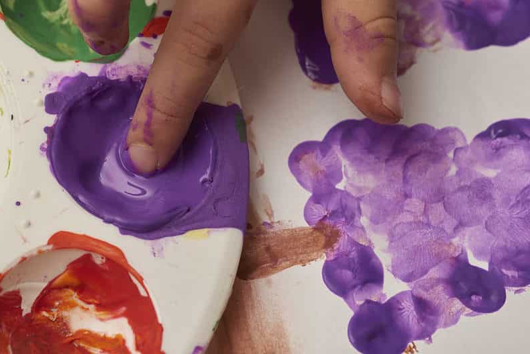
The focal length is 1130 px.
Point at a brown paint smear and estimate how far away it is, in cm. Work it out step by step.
Position in the image: (284, 249)
Opposite edges: (239, 261), (339, 233)
Size in pixels = √((339 − 239)² + (261 − 233)²) = 104 px
True size ≈ 2.3 cm
Distance = focal length × true size / size in pixels = 1130 × 2.3 / 104 = 25.0 cm
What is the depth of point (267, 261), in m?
0.244
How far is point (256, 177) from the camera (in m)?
0.251
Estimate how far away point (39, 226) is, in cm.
23.8
